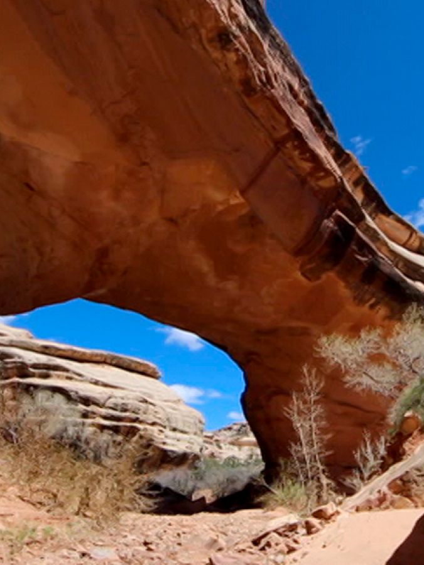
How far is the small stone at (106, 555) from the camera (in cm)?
489.8
